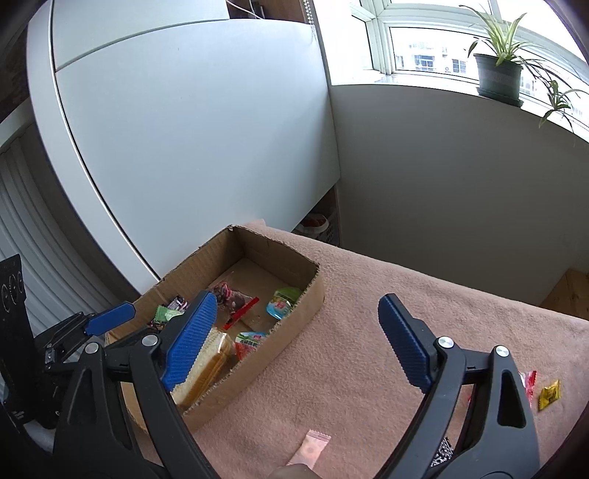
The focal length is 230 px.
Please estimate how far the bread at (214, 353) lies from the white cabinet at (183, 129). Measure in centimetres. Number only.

30.6

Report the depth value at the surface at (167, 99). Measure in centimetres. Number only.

24.6

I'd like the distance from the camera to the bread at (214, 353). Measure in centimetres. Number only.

19.7

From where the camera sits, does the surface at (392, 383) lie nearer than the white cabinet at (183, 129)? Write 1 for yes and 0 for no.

1

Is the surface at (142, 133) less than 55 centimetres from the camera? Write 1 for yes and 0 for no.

1

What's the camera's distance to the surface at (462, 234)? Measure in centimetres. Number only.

59.0

